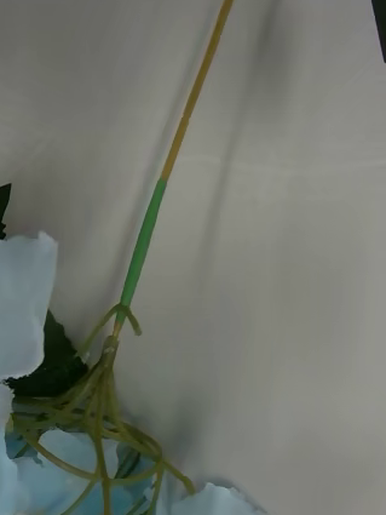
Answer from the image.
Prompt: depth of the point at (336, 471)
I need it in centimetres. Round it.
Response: Roughly 17 centimeters.

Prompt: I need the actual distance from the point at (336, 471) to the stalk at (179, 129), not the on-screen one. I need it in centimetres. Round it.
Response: I get 14 centimeters.

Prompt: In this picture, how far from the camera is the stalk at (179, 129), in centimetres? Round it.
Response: The camera is 18 centimeters from the stalk at (179, 129).

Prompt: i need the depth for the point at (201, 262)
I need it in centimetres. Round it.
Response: The depth is 18 centimeters.

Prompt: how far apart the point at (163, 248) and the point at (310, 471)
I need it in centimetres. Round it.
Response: About 10 centimeters, straight-line.

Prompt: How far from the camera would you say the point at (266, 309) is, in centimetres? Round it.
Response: Around 18 centimeters.

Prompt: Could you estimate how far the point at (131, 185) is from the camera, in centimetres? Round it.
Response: Maybe 18 centimeters.

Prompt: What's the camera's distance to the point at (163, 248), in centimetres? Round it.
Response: Roughly 18 centimeters.

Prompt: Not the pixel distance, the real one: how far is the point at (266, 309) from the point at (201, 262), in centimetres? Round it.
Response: My estimate is 3 centimeters.

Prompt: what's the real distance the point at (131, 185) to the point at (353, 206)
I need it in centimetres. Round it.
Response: roughly 8 centimeters

